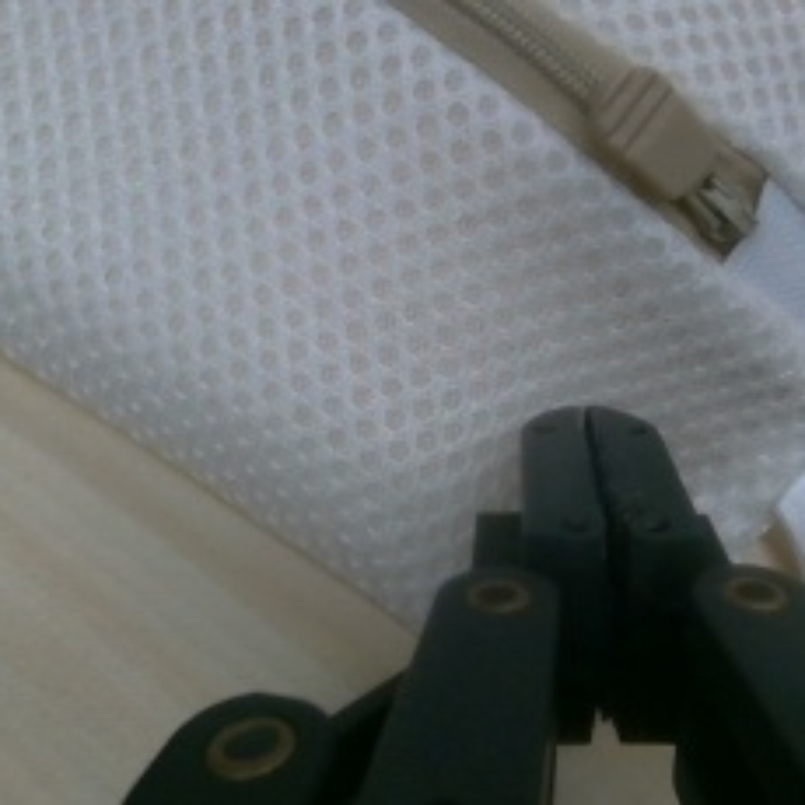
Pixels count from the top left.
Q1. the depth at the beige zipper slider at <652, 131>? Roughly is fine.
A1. 12 cm

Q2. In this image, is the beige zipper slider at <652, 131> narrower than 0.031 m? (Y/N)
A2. Y

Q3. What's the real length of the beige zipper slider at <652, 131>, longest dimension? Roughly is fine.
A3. 3 cm

